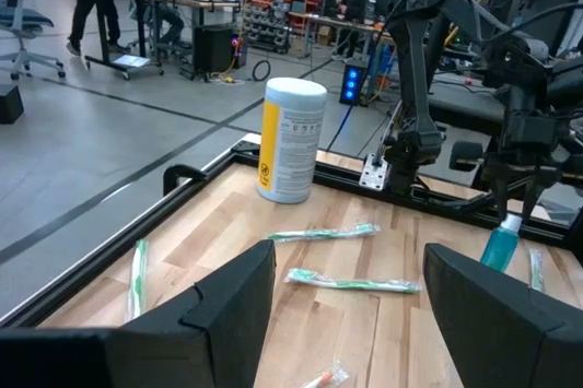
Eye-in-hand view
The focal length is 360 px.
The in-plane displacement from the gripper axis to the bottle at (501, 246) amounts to 0.23 meters right and 0.17 meters down.
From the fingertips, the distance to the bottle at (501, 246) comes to 0.43 meters.
